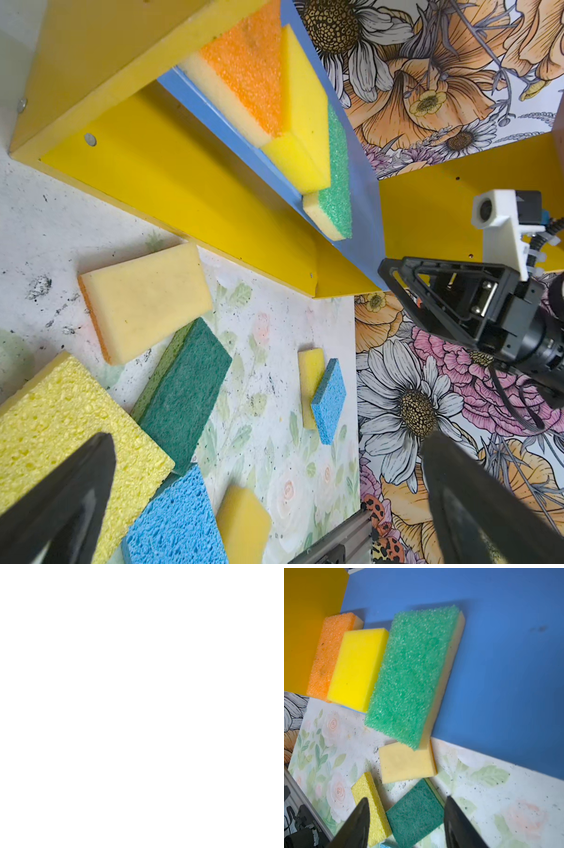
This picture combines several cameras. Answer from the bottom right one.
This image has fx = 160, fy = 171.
What vertical offset, in the gripper frame, lies between the green sponge near [414, 675] and the gripper's approach axis? A rough figure will do. Say it as you would aloud.
Up: six centimetres.
In this picture, how far from the camera is the green sponge near [414, 675]? A rough figure will do. Say it as you would aloud.
Fourteen centimetres.
The gripper needs to line up with the green sponge near [414, 675]; what side-to-side move does that take? A rough figure will do. Say it as you would aloud.
Right: one centimetre.
